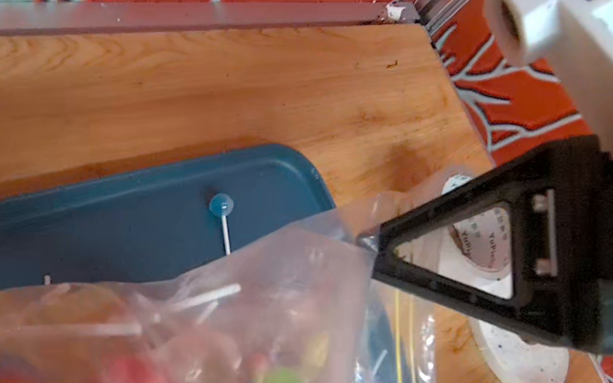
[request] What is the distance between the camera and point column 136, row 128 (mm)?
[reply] Around 318 millimeters
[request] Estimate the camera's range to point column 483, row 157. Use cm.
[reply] Around 54.3 centimeters
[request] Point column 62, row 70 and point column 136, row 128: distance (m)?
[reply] Around 0.053 meters
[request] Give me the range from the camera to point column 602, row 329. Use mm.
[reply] Around 169 millimeters
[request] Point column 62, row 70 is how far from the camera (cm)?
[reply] Around 30.6 centimeters
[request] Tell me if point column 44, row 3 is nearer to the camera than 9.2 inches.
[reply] No
